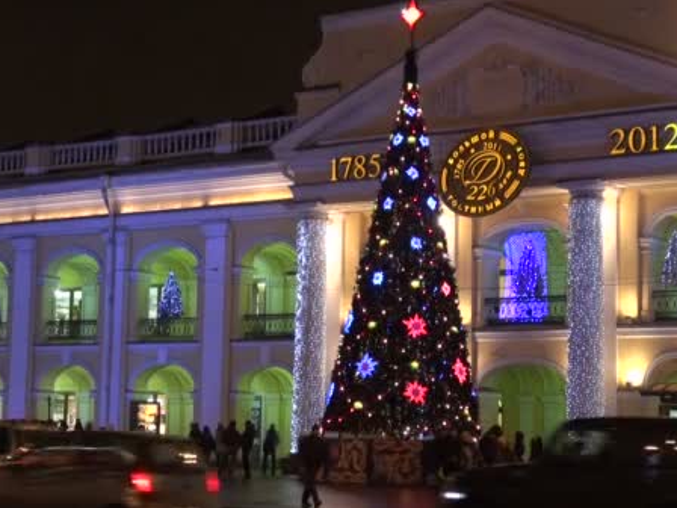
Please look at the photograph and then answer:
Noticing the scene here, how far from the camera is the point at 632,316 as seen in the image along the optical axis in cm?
3547

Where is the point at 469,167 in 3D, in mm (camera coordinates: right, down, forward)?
(3141, -2088, 36562)

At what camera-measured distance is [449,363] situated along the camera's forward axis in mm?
32187

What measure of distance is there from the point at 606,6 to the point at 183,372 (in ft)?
56.6

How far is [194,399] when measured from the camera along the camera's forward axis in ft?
142

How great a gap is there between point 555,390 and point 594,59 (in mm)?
9393

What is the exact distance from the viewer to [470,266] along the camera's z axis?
3791 centimetres

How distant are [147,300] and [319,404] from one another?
859 centimetres

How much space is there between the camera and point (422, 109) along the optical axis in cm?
3766

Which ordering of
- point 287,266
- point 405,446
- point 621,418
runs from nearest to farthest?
point 621,418
point 405,446
point 287,266

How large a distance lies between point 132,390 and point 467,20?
50.3 feet

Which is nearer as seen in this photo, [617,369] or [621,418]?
[621,418]

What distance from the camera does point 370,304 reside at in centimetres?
3256

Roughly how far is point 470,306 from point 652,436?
21.2 metres

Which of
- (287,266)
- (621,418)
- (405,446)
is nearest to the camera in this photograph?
(621,418)

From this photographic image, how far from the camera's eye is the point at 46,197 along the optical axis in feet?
151

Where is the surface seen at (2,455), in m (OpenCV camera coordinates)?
(-5.58, 3.35, 25.23)

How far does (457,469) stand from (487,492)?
14.1 meters

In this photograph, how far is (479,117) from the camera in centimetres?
3684

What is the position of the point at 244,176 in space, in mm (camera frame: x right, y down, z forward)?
(-2611, -2151, 42063)

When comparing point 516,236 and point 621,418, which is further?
point 516,236

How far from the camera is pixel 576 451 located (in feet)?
55.9

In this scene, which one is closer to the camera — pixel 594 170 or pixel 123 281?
pixel 594 170
